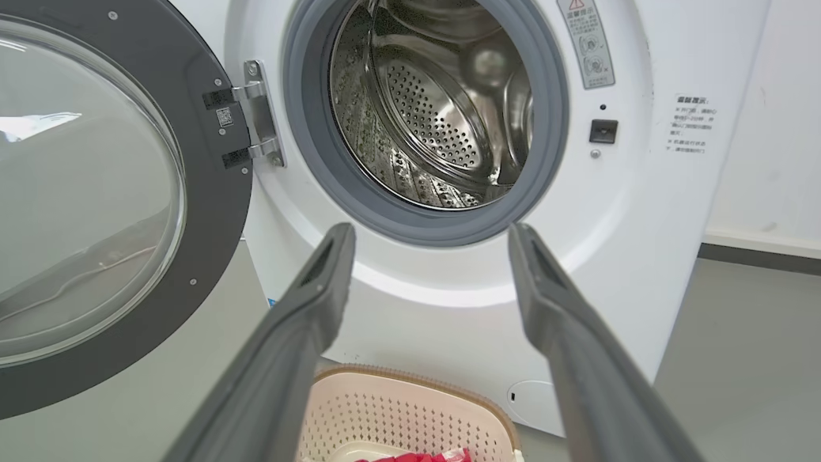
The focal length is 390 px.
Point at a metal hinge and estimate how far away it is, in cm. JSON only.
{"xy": [249, 95], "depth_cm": 49.6}
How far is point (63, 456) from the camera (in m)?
0.632
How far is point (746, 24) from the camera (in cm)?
27.7
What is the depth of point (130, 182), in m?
0.402
